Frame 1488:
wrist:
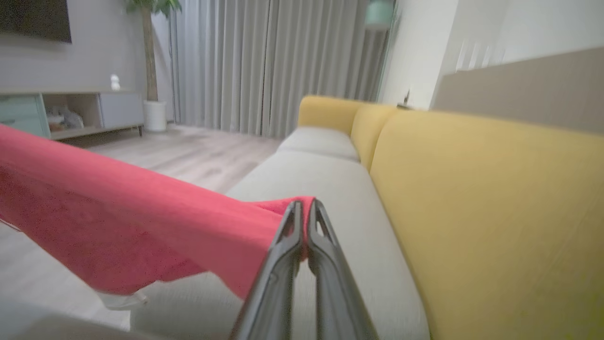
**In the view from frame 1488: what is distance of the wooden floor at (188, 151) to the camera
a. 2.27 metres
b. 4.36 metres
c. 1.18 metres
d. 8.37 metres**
a. 2.27 metres

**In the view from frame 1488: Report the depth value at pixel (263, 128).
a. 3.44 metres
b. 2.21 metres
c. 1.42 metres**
a. 3.44 metres

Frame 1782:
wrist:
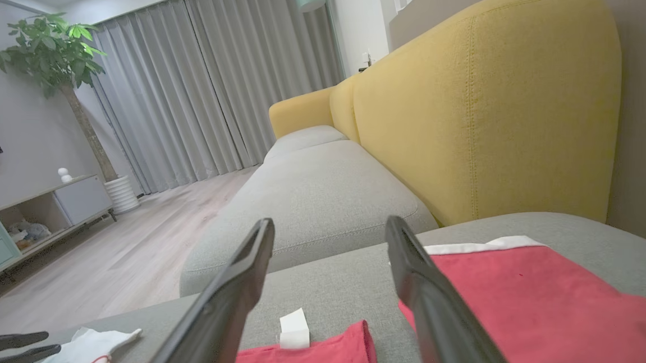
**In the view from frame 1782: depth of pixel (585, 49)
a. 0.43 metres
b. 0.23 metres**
a. 0.43 metres

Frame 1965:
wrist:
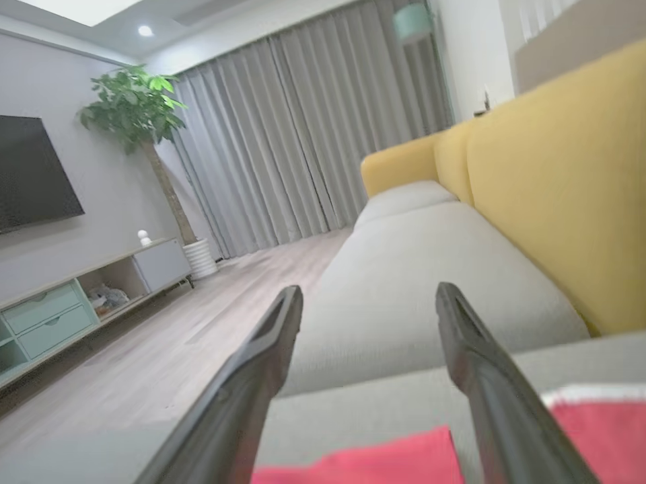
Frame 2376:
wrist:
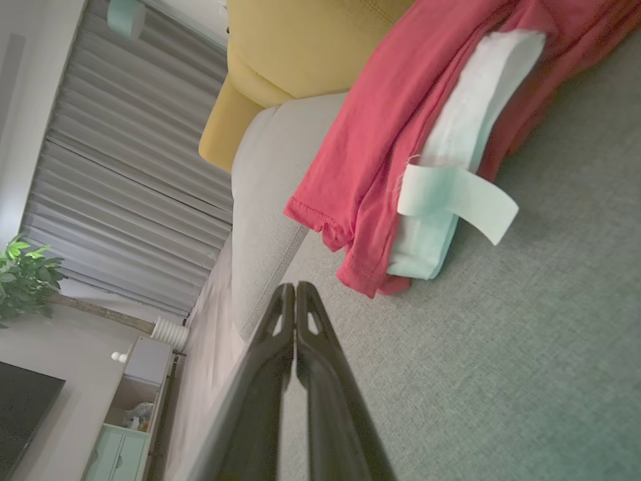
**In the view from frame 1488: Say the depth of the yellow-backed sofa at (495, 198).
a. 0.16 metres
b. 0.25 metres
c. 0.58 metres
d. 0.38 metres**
d. 0.38 metres

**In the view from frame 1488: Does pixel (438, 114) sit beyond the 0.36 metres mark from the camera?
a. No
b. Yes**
b. Yes

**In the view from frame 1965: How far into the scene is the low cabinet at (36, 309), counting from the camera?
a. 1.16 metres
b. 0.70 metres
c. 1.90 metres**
c. 1.90 metres

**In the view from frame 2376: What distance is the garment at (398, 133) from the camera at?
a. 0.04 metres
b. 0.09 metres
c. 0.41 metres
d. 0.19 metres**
d. 0.19 metres

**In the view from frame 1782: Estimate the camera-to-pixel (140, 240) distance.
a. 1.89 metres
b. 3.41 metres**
a. 1.89 metres

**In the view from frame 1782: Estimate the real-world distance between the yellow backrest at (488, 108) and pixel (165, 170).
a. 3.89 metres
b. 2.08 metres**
a. 3.89 metres

